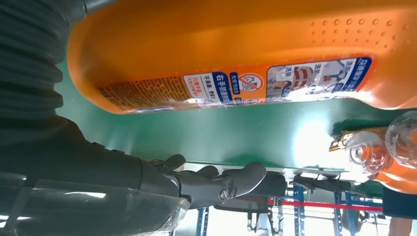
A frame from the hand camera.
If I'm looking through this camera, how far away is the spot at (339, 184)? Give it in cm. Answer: 85.7 centimetres
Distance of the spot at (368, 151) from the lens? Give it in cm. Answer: 31.8 centimetres
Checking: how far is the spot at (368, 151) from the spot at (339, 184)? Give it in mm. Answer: 650 millimetres
